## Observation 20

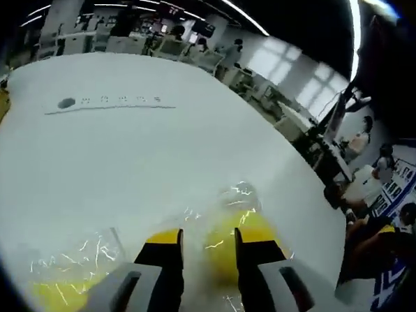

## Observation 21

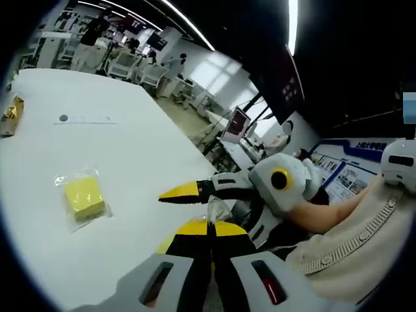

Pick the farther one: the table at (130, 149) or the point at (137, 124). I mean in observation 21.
point at (137, 124)
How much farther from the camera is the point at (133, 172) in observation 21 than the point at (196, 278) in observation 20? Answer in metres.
0.267
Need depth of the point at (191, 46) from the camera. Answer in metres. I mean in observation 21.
4.524
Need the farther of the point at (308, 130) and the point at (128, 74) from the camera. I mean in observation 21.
point at (308, 130)
